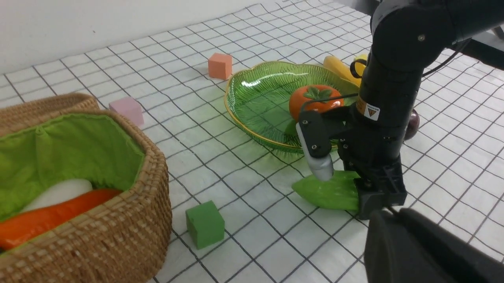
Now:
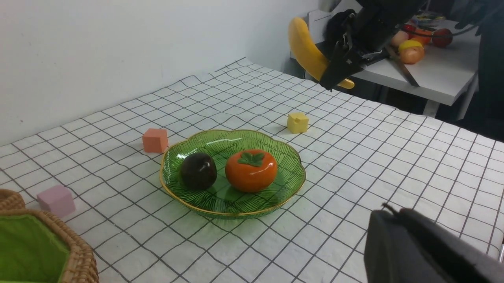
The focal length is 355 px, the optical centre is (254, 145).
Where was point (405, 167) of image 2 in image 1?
[483, 124]
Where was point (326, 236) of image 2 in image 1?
hidden
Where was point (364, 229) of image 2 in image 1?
[430, 181]
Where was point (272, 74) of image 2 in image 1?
[343, 10]
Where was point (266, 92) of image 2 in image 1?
[335, 29]
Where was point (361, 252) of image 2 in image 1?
[425, 203]
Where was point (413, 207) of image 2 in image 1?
[486, 167]
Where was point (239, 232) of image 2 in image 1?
[299, 166]
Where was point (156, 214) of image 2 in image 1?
[218, 137]
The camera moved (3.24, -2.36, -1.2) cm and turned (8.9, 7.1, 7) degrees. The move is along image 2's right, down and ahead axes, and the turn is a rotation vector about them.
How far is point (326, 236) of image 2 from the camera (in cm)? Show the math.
In image 1: hidden, so can't triangulate
Depth by eye ≈ 55.9 cm
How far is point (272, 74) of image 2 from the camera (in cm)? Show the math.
In image 1: (343, 10)
Lens distortion: small
With the camera's turn undone = (343, 10) rotated by (-8.9, -7.1, -7) degrees = (282, 66)
Parallax in x = 282 − 272 = 10 px
Pixels from centre = 282 − 254 = 28 px
Depth = (focal length × move right − pixels from centre × move ahead) ÷ parallax = (355 × 3.24 − 28 × (-1.2)) ÷ 10 = (1150.2 − (-33.6)) ÷ 10 = 1183.8 ÷ 10 = 118.4 cm
